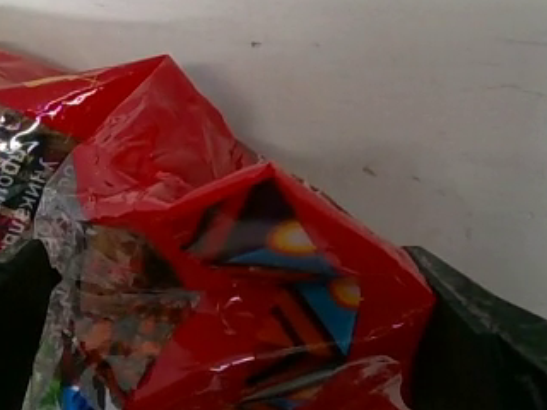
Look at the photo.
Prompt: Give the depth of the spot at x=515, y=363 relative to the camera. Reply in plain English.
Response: Estimated at 84 mm.

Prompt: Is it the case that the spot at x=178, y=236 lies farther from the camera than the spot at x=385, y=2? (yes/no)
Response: No

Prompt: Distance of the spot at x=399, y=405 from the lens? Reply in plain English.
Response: About 129 mm from the camera.

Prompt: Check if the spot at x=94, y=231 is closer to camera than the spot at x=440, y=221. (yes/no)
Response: Yes

